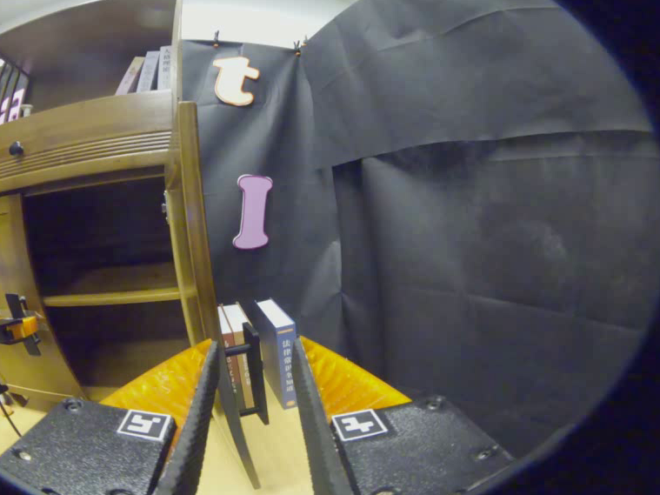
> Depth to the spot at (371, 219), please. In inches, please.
The camera is 34.3 inches from the spot at (371, 219).
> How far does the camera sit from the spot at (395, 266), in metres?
Estimated at 0.802 metres.
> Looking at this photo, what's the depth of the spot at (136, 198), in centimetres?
It's roughly 57.4 centimetres from the lens.
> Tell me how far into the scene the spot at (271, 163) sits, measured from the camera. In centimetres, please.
The depth is 108.0 centimetres.
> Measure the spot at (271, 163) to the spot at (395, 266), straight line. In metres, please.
Straight line: 0.680 metres.
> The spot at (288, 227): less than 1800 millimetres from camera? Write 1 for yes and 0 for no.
1
